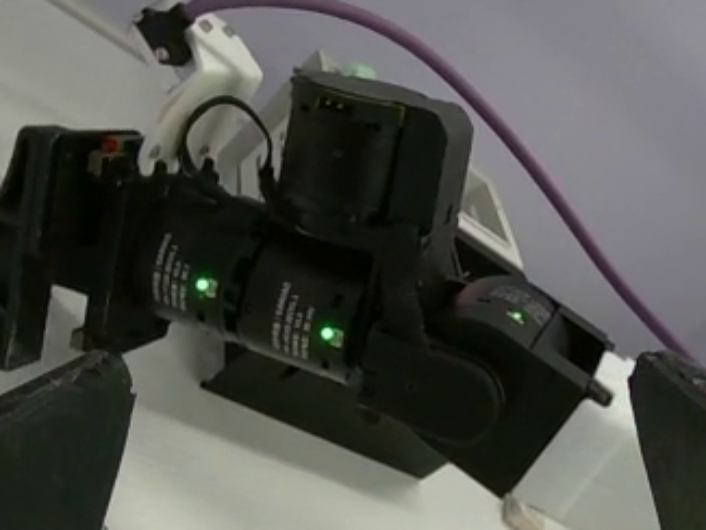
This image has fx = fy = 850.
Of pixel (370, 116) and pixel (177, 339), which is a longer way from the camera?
Pixel (177, 339).
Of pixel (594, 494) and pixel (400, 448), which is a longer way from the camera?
Pixel (400, 448).
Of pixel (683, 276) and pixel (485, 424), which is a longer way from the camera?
Pixel (683, 276).
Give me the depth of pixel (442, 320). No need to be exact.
30 cm.
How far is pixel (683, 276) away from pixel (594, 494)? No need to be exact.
75 cm.
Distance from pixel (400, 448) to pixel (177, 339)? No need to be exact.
17 cm.
